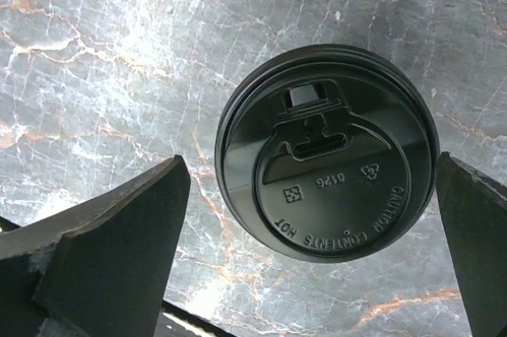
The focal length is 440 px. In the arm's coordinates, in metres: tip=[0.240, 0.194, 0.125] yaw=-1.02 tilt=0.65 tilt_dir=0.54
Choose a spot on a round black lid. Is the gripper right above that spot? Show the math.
Round black lid: pixel (328, 135)
Where the gripper would land: (311, 155)
Offset right in the picture ≈ 0.006 m
Offset up in the picture ≈ 0.007 m
Picture right, in the arm's axes = (cos(yaw), sin(yaw)) = (cos(-1.02), sin(-1.02)) = (0.523, -0.852)
Picture up, in the arm's axes = (-sin(yaw), cos(yaw)) = (0.852, 0.523)
Move = offset right × picture right + offset up × picture up = 0.006 × (0.523, -0.852) + 0.007 × (0.852, 0.523) = (0.009, -0.001) m
New position = tip + move = (0.240, 0.194) + (0.009, -0.001) = (0.249, 0.193) m
Distance to move = √(0.009² + (-0.001)²) = 0.009 m
Lined up (within 0.02 m)? 0.009 < 0.02, so yes
